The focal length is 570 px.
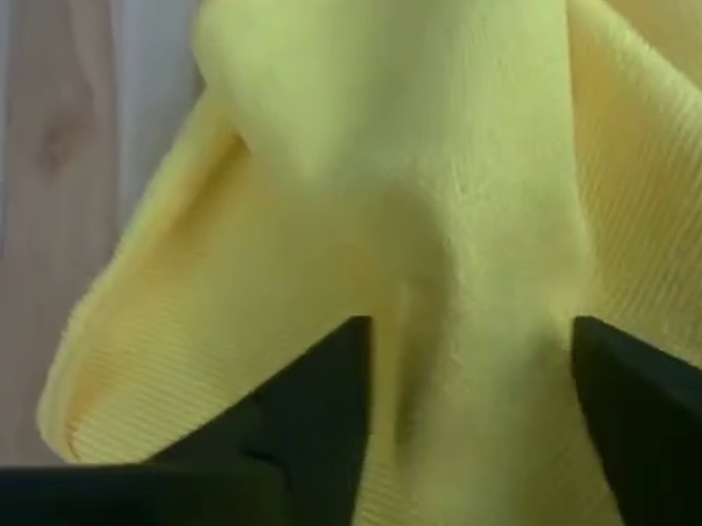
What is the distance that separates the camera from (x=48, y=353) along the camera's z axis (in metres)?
0.182

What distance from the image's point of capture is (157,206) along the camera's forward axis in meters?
0.155

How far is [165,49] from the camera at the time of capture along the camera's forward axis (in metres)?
0.191

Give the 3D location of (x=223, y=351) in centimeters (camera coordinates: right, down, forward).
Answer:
(-3.1, 2.2, 15.0)

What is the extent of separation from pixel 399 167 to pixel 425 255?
0.057 feet

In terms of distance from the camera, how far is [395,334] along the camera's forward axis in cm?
11.8

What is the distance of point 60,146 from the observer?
196 mm

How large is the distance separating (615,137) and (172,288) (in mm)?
115

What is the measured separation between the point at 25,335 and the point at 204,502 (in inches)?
6.61

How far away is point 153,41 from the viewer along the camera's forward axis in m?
0.193

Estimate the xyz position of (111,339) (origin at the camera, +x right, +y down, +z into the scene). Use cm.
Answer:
(-6.1, 1.9, 15.7)

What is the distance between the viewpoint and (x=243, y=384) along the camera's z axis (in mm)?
146

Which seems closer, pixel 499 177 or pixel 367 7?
pixel 499 177

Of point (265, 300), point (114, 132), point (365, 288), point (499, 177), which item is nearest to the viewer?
point (499, 177)

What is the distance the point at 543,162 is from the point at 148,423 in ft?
0.380

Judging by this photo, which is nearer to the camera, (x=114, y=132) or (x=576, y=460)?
(x=576, y=460)

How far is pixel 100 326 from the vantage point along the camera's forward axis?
0.156m

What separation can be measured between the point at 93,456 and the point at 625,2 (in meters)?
0.172

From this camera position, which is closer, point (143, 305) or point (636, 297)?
point (636, 297)

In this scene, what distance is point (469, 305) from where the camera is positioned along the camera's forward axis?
10.3 centimetres

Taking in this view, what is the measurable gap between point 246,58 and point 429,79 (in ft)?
0.164

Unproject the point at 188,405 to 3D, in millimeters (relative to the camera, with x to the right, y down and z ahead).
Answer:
(-40, 36, 151)

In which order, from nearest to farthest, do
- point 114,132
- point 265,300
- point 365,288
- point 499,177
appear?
1. point 499,177
2. point 365,288
3. point 265,300
4. point 114,132
